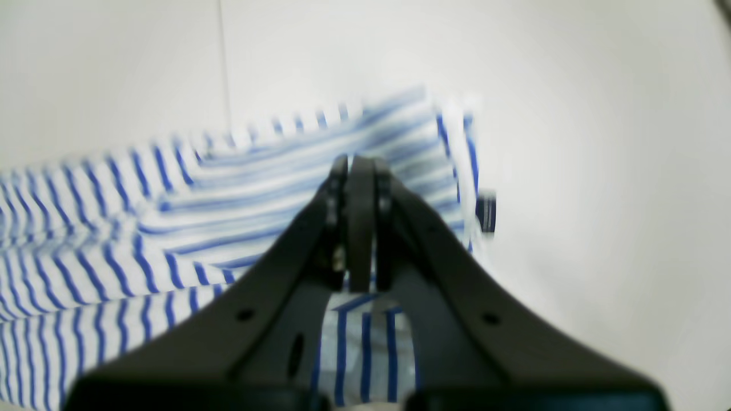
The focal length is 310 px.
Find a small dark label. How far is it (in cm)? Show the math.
Location: (485, 213)
Opposite edges: (486, 190), (486, 233)
Span in the image = 233 − 190 = 43 px
Real span ≈ 3.1 cm
Depth = focal length × real span / span in the image = 310 × 3.1 / 43 = 22.3 cm
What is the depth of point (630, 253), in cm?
22.1
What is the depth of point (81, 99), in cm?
25.5
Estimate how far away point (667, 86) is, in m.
0.234
